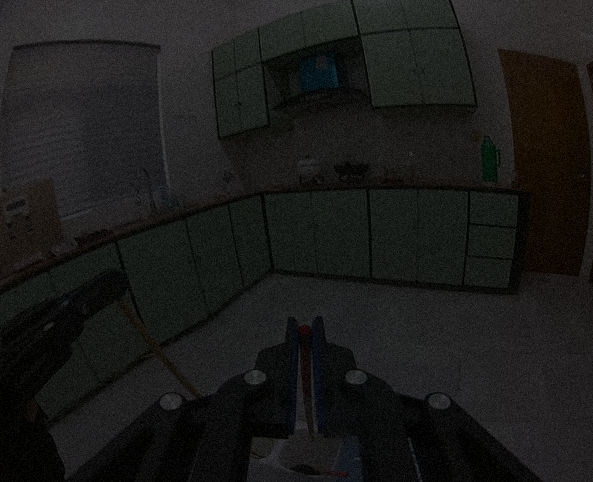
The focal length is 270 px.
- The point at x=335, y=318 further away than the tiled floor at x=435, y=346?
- Yes
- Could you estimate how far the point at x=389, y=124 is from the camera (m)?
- 2.13 m
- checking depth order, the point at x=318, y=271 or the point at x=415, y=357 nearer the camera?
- The point at x=415, y=357
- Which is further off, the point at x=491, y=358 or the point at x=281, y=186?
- The point at x=281, y=186
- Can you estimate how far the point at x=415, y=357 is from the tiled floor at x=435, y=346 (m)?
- 0.15 m
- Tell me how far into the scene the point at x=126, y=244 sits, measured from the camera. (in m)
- 1.29 m
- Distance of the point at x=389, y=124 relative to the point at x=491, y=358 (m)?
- 1.99 m
